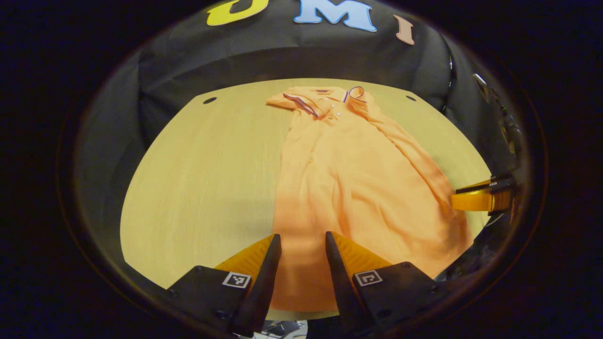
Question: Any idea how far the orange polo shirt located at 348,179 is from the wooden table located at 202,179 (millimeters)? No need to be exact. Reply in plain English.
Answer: ~231 mm

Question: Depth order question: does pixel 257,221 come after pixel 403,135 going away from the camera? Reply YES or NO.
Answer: NO.

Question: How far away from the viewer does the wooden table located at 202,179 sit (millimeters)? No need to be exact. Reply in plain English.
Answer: Roughly 213 mm.

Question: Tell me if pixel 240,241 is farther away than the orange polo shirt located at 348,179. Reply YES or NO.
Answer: NO.

